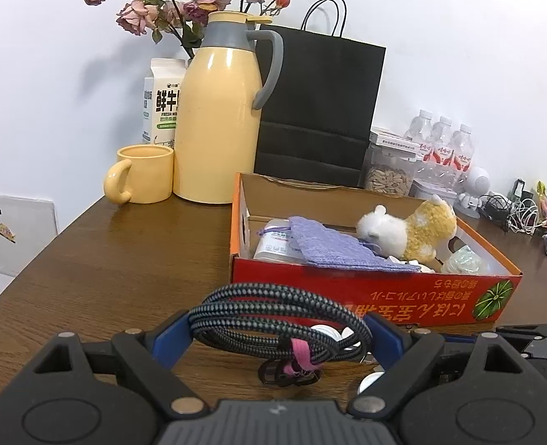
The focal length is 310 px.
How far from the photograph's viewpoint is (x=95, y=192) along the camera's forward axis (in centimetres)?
75.7

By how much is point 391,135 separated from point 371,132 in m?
0.046

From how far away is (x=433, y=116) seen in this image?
2.229ft

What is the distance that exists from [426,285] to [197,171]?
36.3cm

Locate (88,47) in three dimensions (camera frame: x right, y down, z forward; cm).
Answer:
(-47.1, -45.2, 59.5)

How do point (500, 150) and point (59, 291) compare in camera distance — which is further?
point (500, 150)

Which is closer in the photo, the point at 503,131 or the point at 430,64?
the point at 430,64

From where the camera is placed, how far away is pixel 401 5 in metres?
0.565

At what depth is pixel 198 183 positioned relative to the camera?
0.478m

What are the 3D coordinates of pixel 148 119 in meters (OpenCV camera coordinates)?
(-0.233, -0.193, 0.523)

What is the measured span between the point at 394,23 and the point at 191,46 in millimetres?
468

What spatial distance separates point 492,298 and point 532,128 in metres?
0.773

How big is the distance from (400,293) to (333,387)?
10.2 cm

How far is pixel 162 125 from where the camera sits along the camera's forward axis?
519mm

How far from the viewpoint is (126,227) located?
389 mm

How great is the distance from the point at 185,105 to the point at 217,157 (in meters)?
0.097

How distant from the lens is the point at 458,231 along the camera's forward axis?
403mm

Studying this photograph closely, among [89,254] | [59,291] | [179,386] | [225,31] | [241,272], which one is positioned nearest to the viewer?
[179,386]

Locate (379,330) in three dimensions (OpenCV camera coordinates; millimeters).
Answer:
(46, 46, 121)

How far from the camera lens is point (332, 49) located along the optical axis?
532mm

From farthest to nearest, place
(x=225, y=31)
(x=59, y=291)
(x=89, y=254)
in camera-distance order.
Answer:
(x=225, y=31)
(x=89, y=254)
(x=59, y=291)

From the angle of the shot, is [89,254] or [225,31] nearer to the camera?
[89,254]

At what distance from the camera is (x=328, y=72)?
550 mm
